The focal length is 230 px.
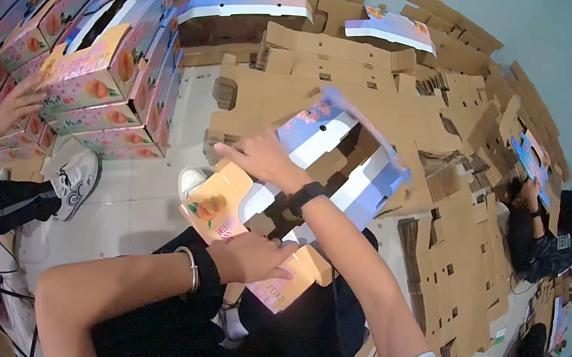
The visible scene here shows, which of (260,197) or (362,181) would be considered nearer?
(260,197)

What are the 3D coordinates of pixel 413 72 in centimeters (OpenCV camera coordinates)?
(47.1, -38.8, 68.7)

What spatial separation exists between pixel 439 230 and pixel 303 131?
591 mm

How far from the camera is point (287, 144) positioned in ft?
1.398

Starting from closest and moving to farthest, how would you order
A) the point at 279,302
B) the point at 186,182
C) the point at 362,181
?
the point at 279,302, the point at 362,181, the point at 186,182

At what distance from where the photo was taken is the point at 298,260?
36.2 centimetres

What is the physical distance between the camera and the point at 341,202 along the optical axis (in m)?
0.429

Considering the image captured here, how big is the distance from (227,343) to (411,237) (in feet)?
1.912

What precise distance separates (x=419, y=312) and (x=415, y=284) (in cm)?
10.1

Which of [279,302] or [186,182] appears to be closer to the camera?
[279,302]

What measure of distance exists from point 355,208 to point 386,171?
10.5cm

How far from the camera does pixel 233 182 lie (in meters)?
0.370

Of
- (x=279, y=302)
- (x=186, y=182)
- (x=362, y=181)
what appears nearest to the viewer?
(x=279, y=302)

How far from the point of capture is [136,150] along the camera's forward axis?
21.37 inches

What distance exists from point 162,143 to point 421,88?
1141mm

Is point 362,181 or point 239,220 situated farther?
point 362,181

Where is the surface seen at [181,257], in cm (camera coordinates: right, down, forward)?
(-11.2, 8.6, 21.9)

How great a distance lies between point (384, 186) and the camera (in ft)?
1.448

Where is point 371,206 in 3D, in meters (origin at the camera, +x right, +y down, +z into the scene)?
(0.169, 0.057, 0.434)

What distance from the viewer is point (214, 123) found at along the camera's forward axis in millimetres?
537

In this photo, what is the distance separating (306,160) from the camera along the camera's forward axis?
16.74 inches

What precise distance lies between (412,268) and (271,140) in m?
0.575

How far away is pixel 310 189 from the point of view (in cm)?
32.1
